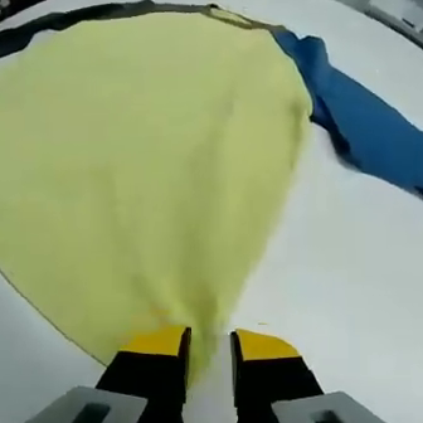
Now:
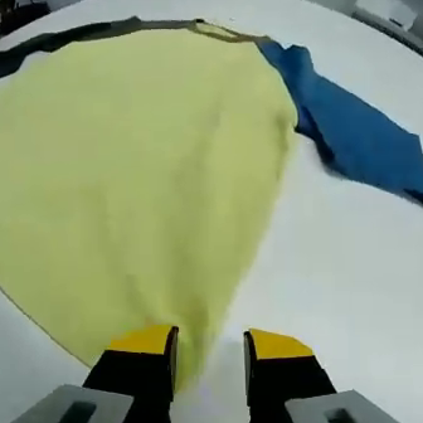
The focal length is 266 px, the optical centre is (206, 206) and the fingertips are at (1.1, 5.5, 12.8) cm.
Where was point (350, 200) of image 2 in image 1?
[362, 194]
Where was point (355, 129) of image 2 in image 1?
[369, 122]
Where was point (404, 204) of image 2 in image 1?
[415, 201]
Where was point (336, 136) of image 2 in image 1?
[351, 128]
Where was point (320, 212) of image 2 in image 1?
[333, 203]
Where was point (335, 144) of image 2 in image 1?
[350, 135]
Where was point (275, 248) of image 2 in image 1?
[286, 239]
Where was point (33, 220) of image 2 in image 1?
[36, 200]
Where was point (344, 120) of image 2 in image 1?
[358, 113]
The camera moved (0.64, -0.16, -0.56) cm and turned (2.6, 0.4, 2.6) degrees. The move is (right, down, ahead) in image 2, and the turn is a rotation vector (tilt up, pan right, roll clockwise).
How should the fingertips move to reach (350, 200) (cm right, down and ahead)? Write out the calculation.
Same point in image 1: (362, 194)
Lens distortion: too large to triangulate
Estimated depth ≈ 19.0 cm
Right of the camera ≈ 11.5 cm
Down from the camera ≈ -0.5 cm
From the fingertips = (right, down, depth) − fingertips = (11.5, -0.5, 19.0) − (1.1, 5.5, 12.8) = (10.4, -6.0, 6.2) cm
Between the fingers? no
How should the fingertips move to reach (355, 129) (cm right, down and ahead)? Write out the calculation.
Same point in image 1: (369, 122)
Lens distortion: too large to triangulate
Estimated depth ≈ 23.7 cm
Right of the camera ≈ 15.5 cm
Down from the camera ≈ -8.1 cm
From the fingertips = (right, down, depth) − fingertips = (15.5, -8.1, 23.7) − (1.1, 5.5, 12.8) = (14.4, -13.6, 10.9) cm
Between the fingers? no
